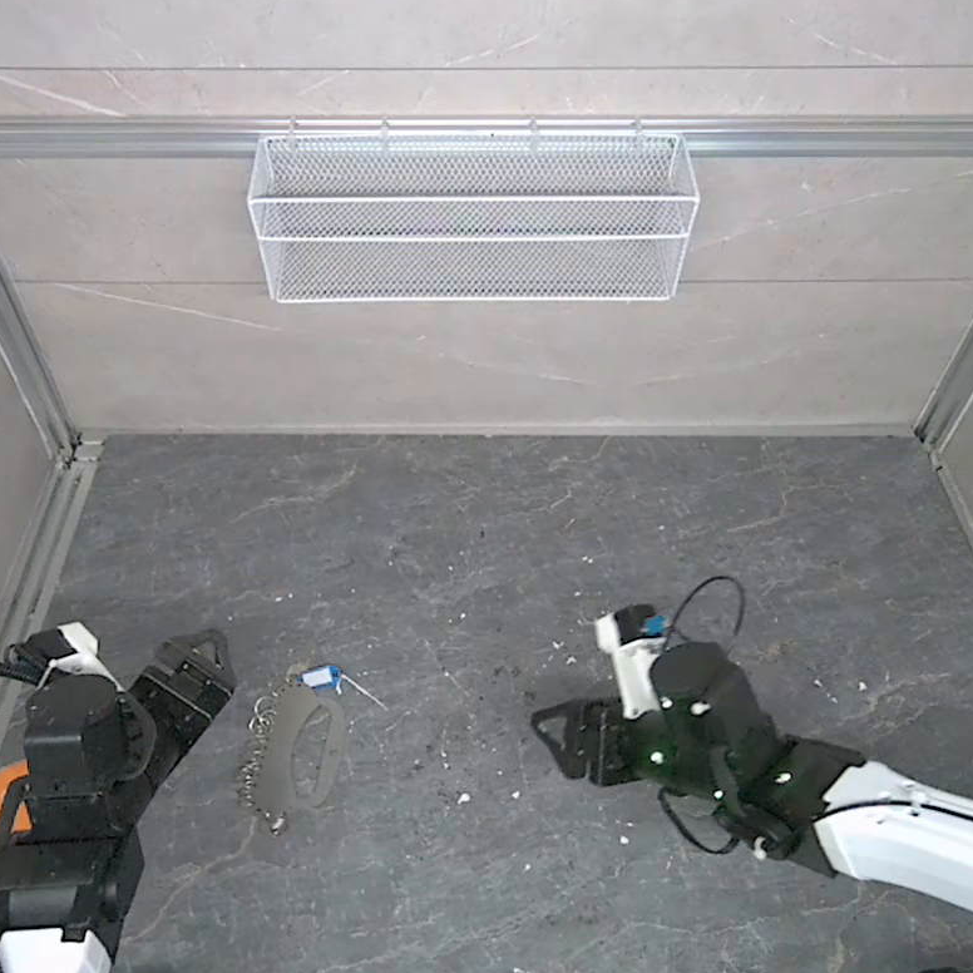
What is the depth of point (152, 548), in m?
1.11
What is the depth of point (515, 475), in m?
1.19
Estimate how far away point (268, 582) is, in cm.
108.4
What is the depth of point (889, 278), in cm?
108.9
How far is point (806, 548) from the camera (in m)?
1.11
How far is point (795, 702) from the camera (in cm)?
98.4
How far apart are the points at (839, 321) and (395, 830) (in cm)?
80.1
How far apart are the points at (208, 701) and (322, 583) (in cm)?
37.7
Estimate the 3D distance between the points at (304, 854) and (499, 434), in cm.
60.0
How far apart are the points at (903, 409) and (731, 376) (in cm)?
26.1
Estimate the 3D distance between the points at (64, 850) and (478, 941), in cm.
41.5
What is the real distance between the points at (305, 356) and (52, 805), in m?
0.71
